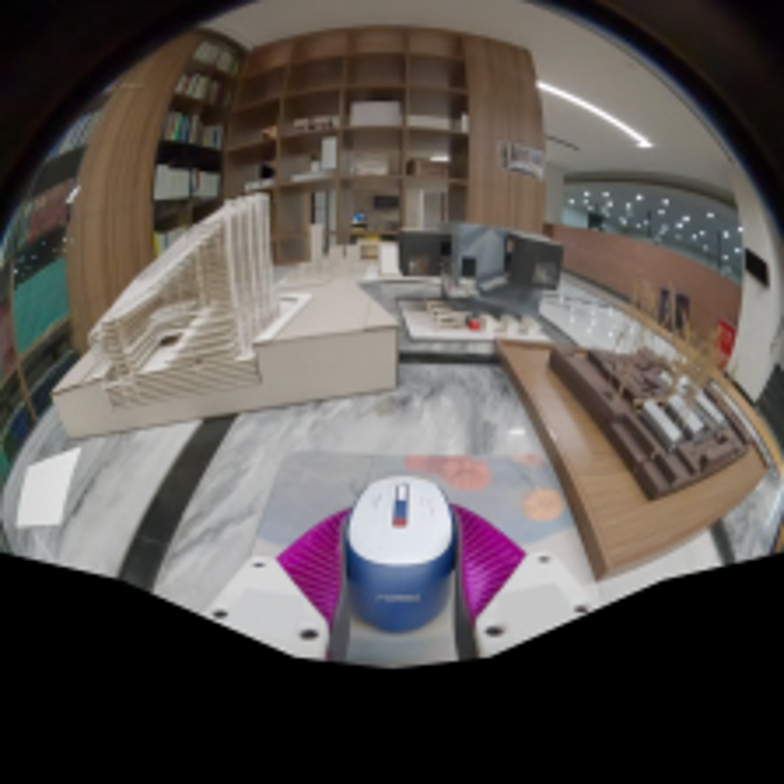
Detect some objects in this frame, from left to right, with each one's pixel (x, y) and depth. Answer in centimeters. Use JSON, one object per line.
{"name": "white architectural model", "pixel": [194, 264], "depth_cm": 32.6}
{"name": "beige architectural model", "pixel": [204, 330], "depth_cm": 28.3}
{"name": "floral placemat", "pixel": [519, 495], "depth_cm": 24.7}
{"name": "wooden display board", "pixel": [617, 523], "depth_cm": 19.5}

